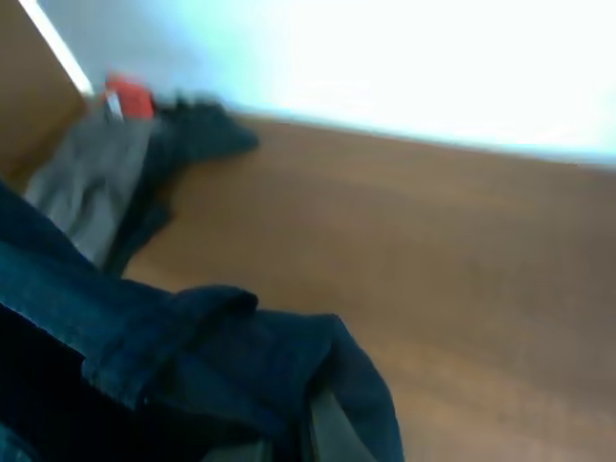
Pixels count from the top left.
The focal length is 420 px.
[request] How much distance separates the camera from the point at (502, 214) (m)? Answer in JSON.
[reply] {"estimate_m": 0.679}
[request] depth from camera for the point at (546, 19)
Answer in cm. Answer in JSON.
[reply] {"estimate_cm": 59.5}
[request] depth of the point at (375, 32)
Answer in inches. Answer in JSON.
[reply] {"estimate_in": 27.6}
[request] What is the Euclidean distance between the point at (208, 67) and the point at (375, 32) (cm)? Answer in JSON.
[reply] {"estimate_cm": 38.6}
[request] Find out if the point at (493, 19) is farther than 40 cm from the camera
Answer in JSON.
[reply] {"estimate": true}
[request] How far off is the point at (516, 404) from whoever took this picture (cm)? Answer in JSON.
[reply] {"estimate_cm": 52.2}
